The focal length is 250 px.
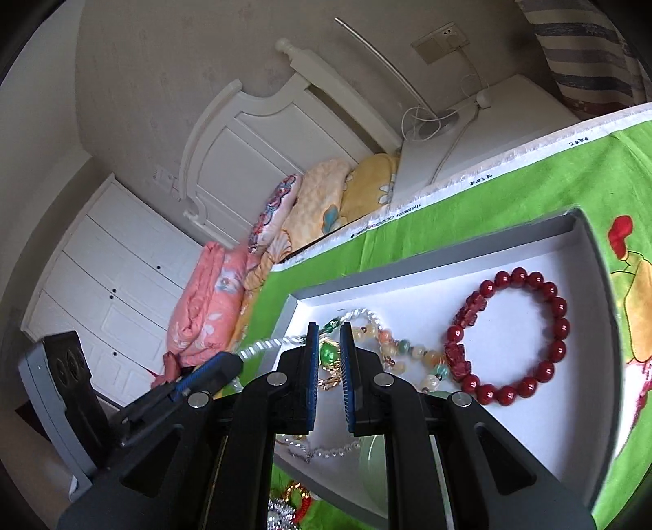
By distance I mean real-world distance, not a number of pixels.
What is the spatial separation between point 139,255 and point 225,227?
0.948 meters

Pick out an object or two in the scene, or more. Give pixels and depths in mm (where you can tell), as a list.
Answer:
- red bead bracelet (509, 338)
- green stone (328, 353): 215 mm

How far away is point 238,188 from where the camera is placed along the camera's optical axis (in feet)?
4.212

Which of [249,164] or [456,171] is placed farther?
[249,164]

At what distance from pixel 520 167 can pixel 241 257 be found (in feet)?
4.019

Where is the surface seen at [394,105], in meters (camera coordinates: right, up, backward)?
(0.228, 0.566, -0.711)

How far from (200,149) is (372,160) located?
0.895 meters

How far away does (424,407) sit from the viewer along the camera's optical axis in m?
0.068

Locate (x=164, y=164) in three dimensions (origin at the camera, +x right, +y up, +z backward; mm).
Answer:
(-1119, 715, -1339)

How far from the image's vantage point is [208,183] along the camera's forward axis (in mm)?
1310

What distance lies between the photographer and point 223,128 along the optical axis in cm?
95.2

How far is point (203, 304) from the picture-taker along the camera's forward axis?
1006mm

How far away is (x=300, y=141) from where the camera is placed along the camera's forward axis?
3.044ft

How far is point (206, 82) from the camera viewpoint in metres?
0.785

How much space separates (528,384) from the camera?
84 mm

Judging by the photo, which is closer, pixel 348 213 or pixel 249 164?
pixel 348 213

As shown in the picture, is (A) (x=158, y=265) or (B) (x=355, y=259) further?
(A) (x=158, y=265)

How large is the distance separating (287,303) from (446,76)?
81.4cm
